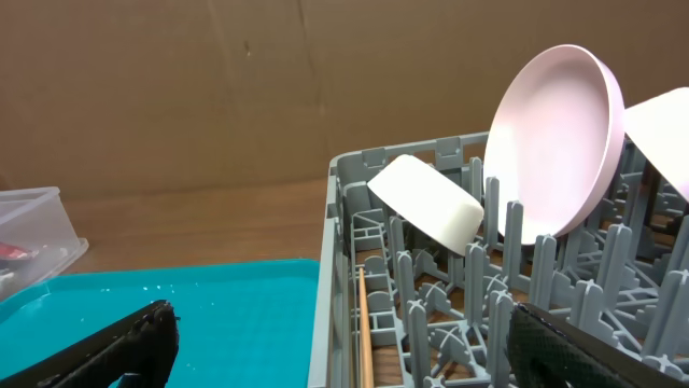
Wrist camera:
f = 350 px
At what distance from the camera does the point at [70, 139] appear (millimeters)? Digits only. 705
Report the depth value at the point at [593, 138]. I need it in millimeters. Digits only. 290
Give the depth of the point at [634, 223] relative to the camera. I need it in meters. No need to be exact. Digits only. 0.31
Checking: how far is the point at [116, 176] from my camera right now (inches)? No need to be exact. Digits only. 29
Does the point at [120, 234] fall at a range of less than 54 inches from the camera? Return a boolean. true
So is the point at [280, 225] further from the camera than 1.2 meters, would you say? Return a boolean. false
